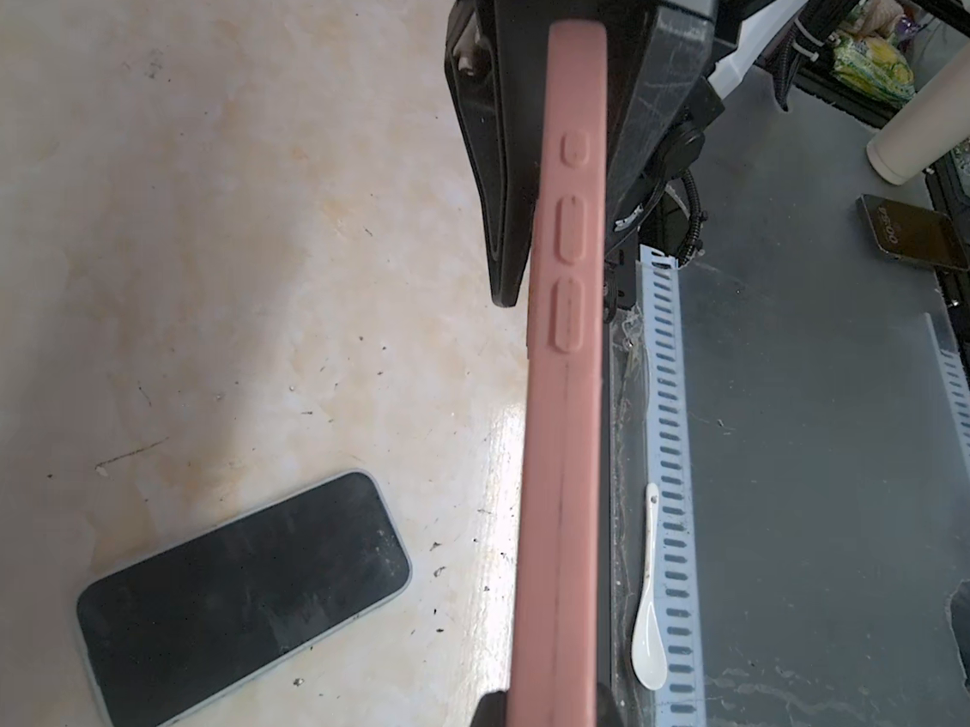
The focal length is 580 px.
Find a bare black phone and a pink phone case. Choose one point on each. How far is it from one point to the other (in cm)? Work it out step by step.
Bare black phone: at (192, 619), depth ≈ 28.5 cm
Pink phone case: at (553, 658), depth ≈ 7.1 cm
Offset in the image plane ≈ 18.5 cm
Depth offset = 28.5 - 7.1 = 21.4 cm
Distance = √(offset in the image plane² + depth offset²) = √(18.5² + 21.4²) = 28.3 cm
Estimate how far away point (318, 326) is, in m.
0.375
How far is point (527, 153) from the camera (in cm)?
15.4
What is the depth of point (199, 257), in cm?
36.2
